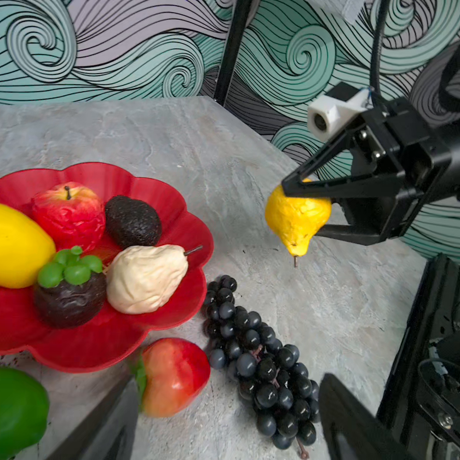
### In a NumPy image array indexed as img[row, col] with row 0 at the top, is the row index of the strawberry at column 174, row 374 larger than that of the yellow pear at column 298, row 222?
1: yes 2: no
1: yes

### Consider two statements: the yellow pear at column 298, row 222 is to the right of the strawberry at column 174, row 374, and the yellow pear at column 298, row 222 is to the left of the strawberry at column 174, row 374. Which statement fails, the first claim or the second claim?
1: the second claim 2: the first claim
1: the second claim

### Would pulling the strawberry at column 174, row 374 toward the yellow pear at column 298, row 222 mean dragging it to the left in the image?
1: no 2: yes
1: no

